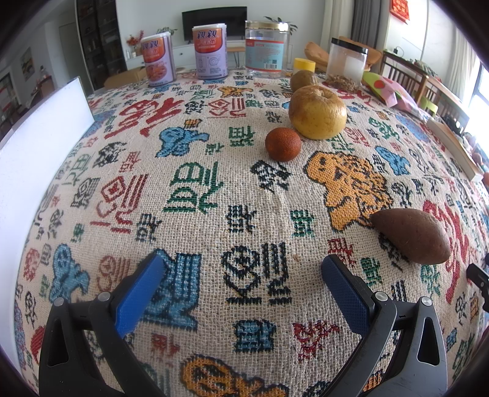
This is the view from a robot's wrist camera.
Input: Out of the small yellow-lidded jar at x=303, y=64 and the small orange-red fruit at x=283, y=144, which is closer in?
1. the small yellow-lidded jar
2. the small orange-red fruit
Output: 2. the small orange-red fruit
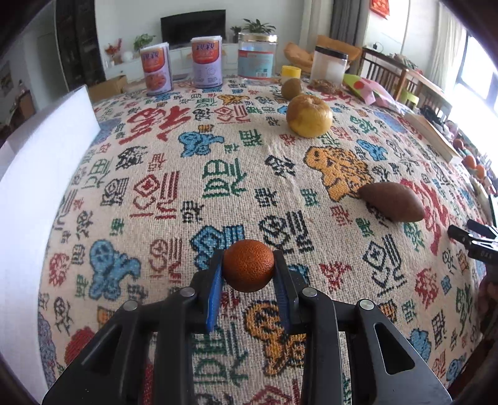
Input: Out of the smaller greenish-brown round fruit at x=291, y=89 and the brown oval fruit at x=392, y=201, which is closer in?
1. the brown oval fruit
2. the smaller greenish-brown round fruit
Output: 1. the brown oval fruit
